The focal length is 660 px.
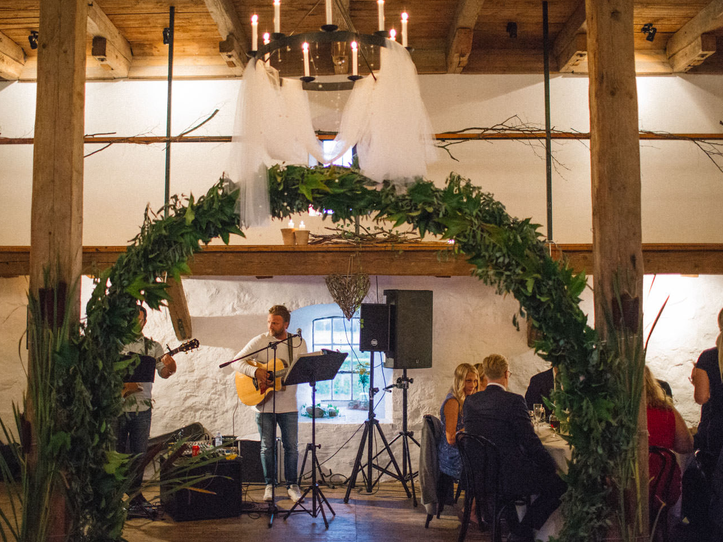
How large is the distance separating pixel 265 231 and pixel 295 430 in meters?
2.35

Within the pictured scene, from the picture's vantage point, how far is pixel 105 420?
3.41 meters

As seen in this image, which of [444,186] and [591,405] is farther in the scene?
[444,186]

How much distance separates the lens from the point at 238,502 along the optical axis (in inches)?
202

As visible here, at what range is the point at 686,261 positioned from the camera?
5591 mm

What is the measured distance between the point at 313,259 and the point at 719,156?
461cm

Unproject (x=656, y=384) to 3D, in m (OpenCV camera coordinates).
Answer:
(1.84, 0.71, 4.19)

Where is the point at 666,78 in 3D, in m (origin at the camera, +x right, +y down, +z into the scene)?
(3.26, -2.06, 7.21)

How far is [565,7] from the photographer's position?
6377 millimetres

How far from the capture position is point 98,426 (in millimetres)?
3393

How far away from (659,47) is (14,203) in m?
7.14

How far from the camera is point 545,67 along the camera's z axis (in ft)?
19.6

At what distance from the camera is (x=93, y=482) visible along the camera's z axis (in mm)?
3382

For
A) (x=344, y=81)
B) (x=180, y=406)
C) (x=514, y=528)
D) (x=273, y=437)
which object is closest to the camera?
(x=344, y=81)

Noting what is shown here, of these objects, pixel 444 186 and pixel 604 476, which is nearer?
pixel 604 476

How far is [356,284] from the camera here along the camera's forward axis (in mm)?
5978

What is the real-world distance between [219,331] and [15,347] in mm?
2185

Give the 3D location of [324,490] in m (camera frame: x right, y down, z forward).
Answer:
(-0.34, 2.02, 6.11)

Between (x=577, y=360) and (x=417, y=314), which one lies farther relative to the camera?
(x=417, y=314)

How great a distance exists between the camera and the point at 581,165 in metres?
7.18

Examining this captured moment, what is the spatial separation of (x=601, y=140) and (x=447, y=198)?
100 cm

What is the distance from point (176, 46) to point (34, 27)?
4.55ft

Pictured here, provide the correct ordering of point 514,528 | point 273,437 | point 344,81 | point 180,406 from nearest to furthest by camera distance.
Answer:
point 344,81
point 514,528
point 273,437
point 180,406
